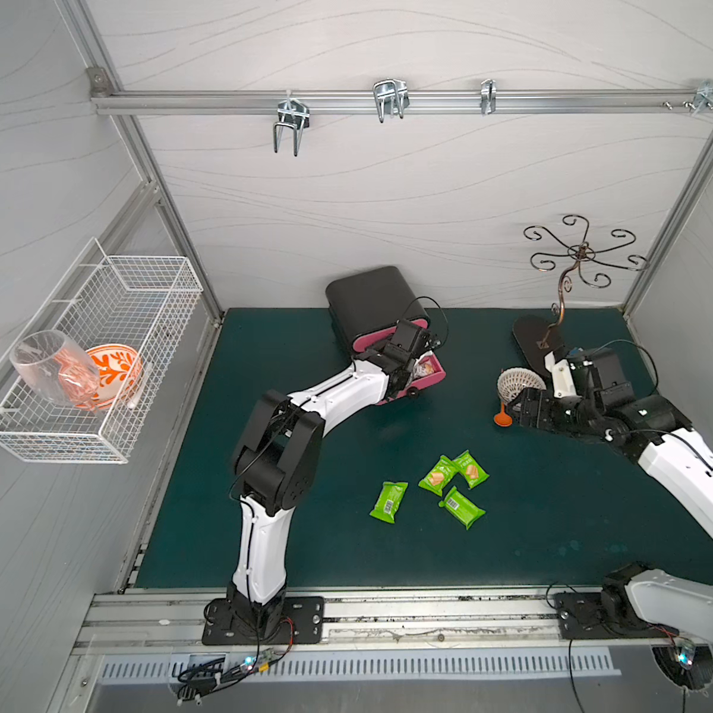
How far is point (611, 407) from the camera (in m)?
0.591
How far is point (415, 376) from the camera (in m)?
0.978
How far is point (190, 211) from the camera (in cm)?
102.8
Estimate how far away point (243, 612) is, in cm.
64.6
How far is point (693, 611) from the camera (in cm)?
53.3
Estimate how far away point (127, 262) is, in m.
0.785
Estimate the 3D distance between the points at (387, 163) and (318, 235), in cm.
25.8
